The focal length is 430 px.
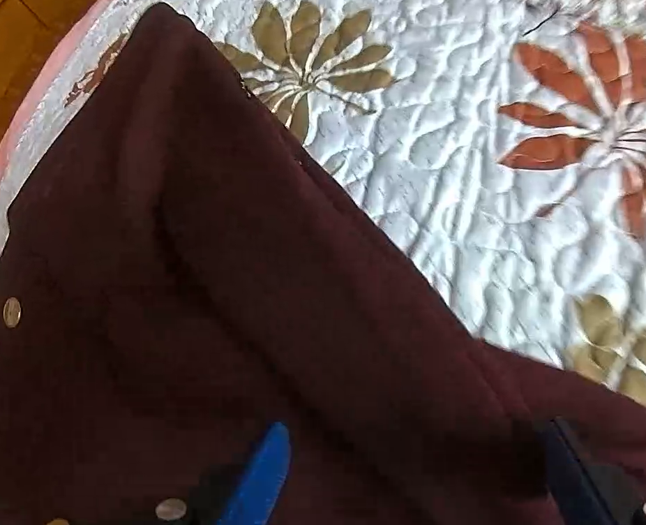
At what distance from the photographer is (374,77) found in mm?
222

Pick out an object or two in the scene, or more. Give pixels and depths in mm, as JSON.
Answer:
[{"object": "dark maroon woven-fabric pants", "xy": [286, 308], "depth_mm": 154}]

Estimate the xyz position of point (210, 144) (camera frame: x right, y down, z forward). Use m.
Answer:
(-0.052, -0.053, 0.186)

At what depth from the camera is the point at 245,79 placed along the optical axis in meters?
0.247

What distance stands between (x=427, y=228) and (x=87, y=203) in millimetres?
167

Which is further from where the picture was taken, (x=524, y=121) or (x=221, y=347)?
(x=524, y=121)

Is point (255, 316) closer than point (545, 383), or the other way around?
point (545, 383)

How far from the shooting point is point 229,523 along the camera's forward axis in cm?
7.3

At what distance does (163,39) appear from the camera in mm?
224

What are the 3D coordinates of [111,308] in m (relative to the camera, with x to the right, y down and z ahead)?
(-0.096, 0.017, 0.175)

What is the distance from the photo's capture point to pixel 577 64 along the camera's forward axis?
200 mm

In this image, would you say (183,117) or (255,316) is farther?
(183,117)

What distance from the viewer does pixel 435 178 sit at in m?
0.196

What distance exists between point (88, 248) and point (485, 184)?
190 millimetres

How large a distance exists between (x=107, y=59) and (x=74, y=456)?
0.309 m

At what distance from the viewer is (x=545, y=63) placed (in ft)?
0.669

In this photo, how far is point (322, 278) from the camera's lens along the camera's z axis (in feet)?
0.502

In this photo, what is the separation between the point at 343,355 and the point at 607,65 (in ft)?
0.740
